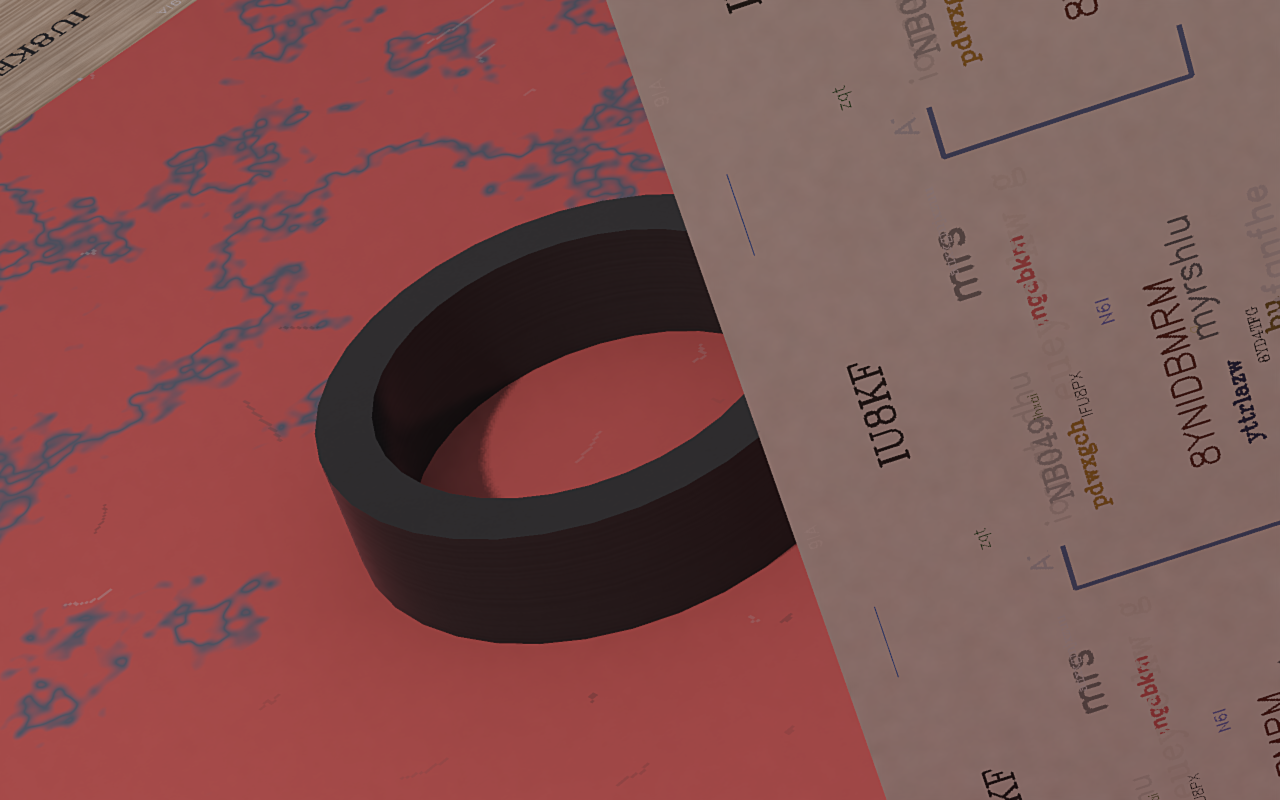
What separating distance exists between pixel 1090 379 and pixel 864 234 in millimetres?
28

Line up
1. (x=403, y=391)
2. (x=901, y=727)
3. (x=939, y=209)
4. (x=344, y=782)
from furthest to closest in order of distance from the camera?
(x=403, y=391) → (x=344, y=782) → (x=901, y=727) → (x=939, y=209)

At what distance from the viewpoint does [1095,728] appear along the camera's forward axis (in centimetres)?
43.0

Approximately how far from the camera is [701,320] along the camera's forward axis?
31.87 inches

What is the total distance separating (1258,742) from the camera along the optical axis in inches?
17.08

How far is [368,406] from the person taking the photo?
0.781 metres

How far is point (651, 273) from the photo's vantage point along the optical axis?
31.75 inches

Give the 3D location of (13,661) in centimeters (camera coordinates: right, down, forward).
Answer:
(-11.4, 4.8, 79.3)

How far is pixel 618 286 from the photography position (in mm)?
810

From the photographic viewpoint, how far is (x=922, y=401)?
40.5 centimetres

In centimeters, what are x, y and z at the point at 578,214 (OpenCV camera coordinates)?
(-1.1, -3.5, 81.0)

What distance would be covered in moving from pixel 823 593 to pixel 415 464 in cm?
38.7

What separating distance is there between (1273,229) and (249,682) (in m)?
0.394

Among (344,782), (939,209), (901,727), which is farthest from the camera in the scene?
(344,782)

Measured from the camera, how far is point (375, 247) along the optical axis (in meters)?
0.868

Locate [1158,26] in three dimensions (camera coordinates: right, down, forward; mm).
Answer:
(46, -33, 386)

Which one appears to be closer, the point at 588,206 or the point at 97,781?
the point at 97,781

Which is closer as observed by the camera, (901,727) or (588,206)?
(901,727)

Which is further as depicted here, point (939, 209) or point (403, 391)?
point (403, 391)

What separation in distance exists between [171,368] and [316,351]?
31mm

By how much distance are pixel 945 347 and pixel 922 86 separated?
0.092ft

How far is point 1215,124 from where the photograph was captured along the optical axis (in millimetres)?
392

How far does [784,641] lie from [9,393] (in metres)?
0.203
